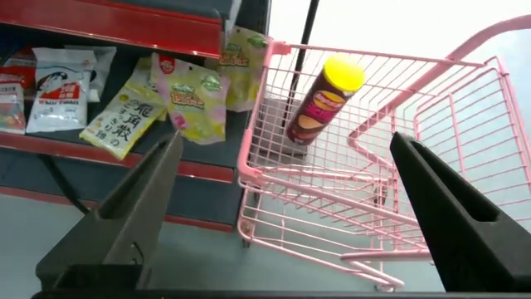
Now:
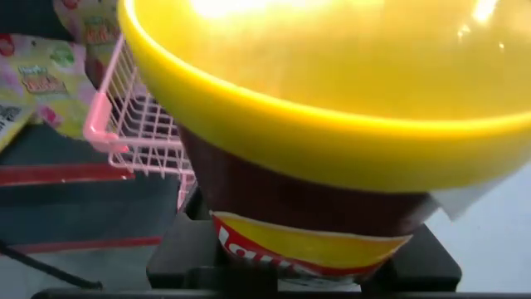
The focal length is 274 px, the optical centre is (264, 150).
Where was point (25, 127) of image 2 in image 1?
[153, 122]
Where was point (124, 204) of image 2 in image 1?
[196, 189]
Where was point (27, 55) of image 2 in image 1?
[183, 76]
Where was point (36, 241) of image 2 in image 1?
hidden
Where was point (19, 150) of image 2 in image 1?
[147, 141]
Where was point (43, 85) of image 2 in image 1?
[186, 100]
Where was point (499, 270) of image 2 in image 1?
out of view
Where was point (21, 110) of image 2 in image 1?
[153, 108]
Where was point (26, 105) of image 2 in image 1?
[157, 104]
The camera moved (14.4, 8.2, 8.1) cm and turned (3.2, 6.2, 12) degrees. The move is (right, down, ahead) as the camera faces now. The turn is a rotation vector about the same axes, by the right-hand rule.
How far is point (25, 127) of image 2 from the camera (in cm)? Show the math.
Same point in image 1: (153, 122)
Lens distortion: small
Without the rotation = (153, 122) rotated by (-3.2, -6.2, -12) degrees = (115, 164)
Disparity in x = 115 - 25 = 90 px
Pixels from centre = 115 - 264 = -149 px
Depth = (focal length * move right - pixels from centre * move ahead) / disparity = (274 * 14.4 - (-149) * 8.1) / 90 = (3945.6 - (-1206.9)) / 90 = 5152.5 / 90 = 57.2 cm
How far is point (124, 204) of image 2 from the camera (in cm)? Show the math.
Same point in image 1: (196, 189)
Lens distortion: small
Without the rotation = (196, 189) rotated by (-3.2, -6.2, -12) degrees = (175, 223)
Disparity in x = 175 - 124 = 51 px
Pixels from centre = 175 - 264 = -89 px
Depth = (focal length * move right - pixels from centre * move ahead) / disparity = (274 * 14.4 - (-89) * 8.1) / 51 = (3945.6 - (-720.9)) / 51 = 4666.5 / 51 = 91.5 cm
